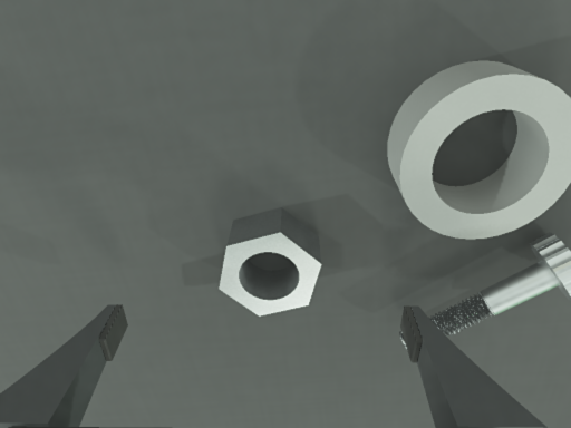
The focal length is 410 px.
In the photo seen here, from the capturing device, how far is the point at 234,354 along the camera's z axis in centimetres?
18.6

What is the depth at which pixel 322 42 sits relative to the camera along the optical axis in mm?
120

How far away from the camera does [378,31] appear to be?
11.8 centimetres

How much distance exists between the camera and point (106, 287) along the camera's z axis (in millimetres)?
168

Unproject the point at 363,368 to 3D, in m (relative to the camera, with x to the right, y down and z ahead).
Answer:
(0.035, 0.070, 0.189)

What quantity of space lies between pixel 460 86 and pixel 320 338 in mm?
117

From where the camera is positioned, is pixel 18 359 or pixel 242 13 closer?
pixel 242 13

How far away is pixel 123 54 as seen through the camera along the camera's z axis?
12.3 centimetres

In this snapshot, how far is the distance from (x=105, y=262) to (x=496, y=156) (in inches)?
5.78

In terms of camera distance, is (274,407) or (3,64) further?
(274,407)

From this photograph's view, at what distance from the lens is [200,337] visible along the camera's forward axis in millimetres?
181

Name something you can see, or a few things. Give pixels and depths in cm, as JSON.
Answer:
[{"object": "bolt", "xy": [512, 288], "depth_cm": 14.5}, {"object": "nut", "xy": [268, 283], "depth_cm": 15.5}]

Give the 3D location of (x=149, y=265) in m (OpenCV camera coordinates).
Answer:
(-0.053, 0.020, 0.162)

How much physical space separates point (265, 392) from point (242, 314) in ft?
0.166

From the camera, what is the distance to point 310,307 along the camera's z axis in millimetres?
171

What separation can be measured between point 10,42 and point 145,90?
0.040 m

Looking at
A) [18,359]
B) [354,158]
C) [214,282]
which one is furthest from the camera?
[18,359]

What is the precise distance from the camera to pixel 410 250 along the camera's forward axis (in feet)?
0.511
